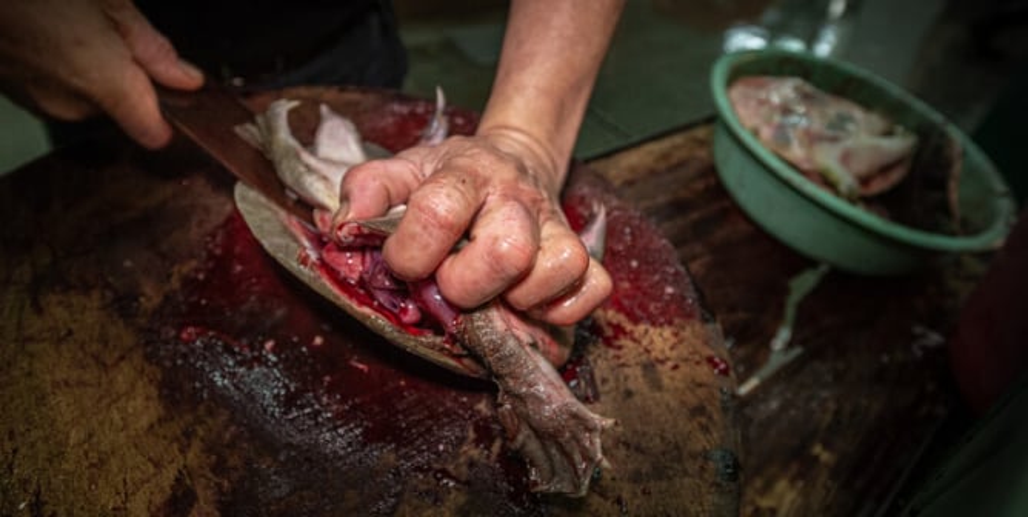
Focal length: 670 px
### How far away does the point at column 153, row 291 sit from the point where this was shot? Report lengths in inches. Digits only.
13.2

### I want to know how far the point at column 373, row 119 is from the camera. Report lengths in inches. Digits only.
17.3

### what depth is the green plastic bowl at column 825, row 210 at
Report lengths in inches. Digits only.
18.1

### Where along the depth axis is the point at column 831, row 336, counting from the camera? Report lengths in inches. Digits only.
18.2

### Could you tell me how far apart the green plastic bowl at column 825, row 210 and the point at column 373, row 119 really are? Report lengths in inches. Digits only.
12.3

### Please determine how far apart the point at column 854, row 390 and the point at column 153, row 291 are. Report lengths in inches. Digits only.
16.6

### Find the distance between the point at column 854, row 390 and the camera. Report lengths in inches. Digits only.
17.1

